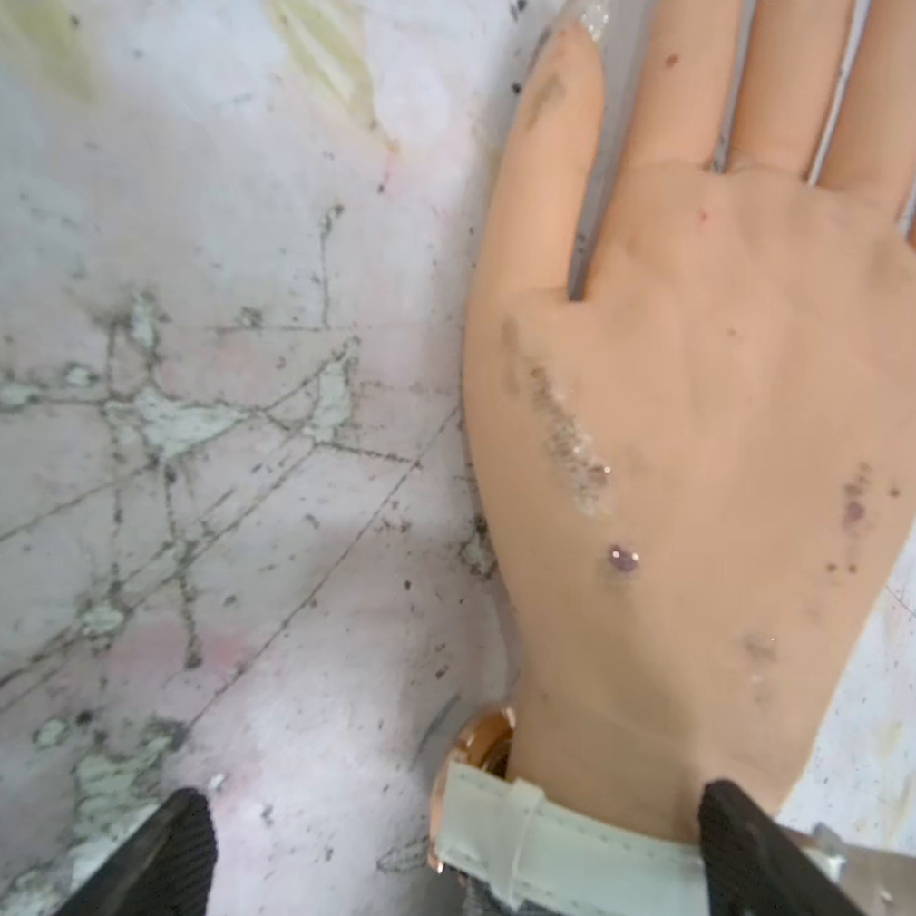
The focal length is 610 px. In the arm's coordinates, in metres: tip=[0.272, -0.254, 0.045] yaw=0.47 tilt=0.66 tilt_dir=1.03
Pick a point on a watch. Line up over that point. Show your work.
Watch: pixel (578, 864)
Going straight down, the gripper lands at: (369, 731)
Gap right in the image: about 0.019 m
Gap up in the image: about -0.011 m
Image right, in the arm's axes = (cos(yaw), sin(yaw)) = (cos(0.47), sin(0.47)) = (0.892, 0.453)
Image up, in the arm's axes = (-sin(yaw), cos(yaw)) = (-0.453, 0.892)
Move = gap right * image right + gap up * image up = 0.019 * (0.892, 0.453) + (-0.011) * (-0.453, 0.892) = (0.022, -0.001) m
Goal = tip + move = (0.272, -0.254) + (0.022, -0.001) = (0.294, -0.255) m
Length of the move = sqrt(0.022^2 + (-0.001)^2) = 0.022 m
Lined up before the move (within 0.02 m)? 0.022 >= 0.02, so no
